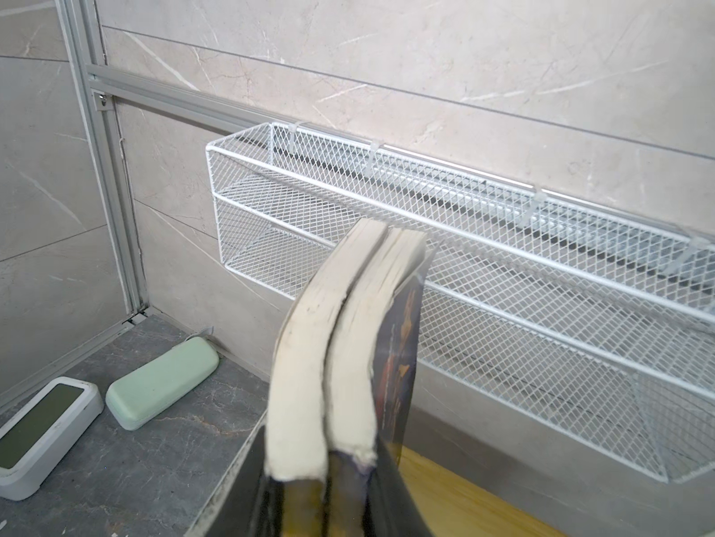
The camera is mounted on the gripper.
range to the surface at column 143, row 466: 0.393 m
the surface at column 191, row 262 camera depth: 0.538 m
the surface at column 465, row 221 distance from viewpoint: 0.319 m
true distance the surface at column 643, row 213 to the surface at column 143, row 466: 0.637 m
